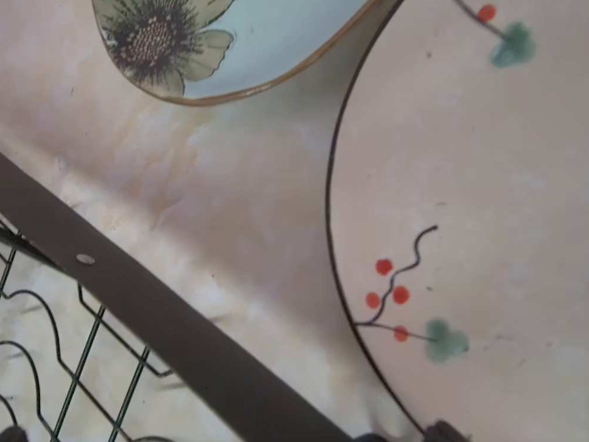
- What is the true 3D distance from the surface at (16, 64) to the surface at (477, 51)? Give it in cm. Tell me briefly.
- A string stretched from the surface at (16, 64) to the surface at (477, 51) would measure 32.1 cm.
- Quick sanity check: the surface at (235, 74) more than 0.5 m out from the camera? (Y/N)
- N
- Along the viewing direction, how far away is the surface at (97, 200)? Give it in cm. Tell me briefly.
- The depth of the surface at (97, 200) is 23.6 cm.
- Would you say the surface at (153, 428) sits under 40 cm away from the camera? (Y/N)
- Y
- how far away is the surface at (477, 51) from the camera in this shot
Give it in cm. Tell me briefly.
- From the lens, the surface at (477, 51) is about 15.5 cm away.
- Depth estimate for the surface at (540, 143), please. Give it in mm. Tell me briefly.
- The surface at (540, 143) appears at a camera distance of 148 mm.
